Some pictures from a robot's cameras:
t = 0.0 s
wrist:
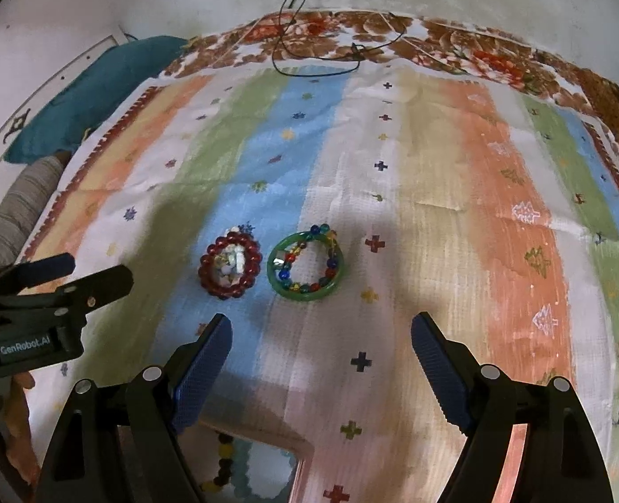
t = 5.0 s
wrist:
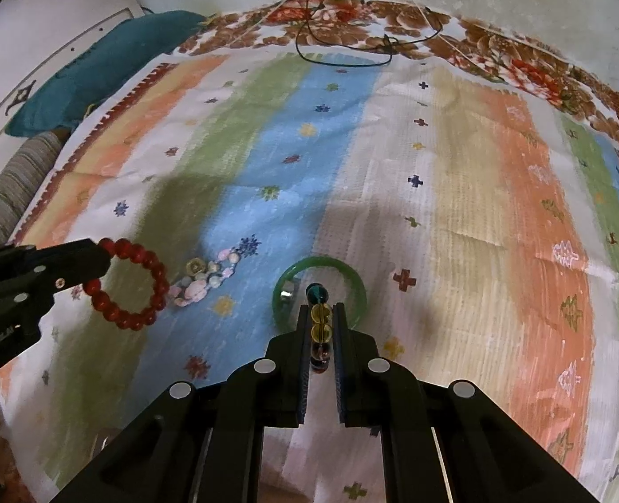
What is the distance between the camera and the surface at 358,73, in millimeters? The surface at 358,73 has a depth from the camera of 393mm.
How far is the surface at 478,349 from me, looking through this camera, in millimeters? Measured from the camera, the surface at 478,349 is 174mm away.
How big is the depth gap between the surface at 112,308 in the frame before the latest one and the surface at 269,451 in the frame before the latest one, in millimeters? With the surface at 269,451 in the frame before the latest one set to zero depth, the surface at 112,308 in the frame before the latest one sits at 81mm.
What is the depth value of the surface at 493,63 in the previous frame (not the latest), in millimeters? The distance between the lens and the surface at 493,63 in the previous frame (not the latest) is 450mm.
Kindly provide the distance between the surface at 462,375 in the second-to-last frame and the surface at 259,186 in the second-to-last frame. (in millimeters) Measured in 3D, the distance from the surface at 462,375 in the second-to-last frame to the surface at 259,186 in the second-to-last frame is 300mm.
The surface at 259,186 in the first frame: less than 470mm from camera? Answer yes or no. yes
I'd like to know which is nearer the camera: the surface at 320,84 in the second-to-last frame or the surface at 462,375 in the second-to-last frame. In the comparison between the surface at 320,84 in the second-to-last frame and the surface at 462,375 in the second-to-last frame, the closer to the camera is the surface at 462,375 in the second-to-last frame.
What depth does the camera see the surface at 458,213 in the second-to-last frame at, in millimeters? The distance between the camera and the surface at 458,213 in the second-to-last frame comes out to 264mm.
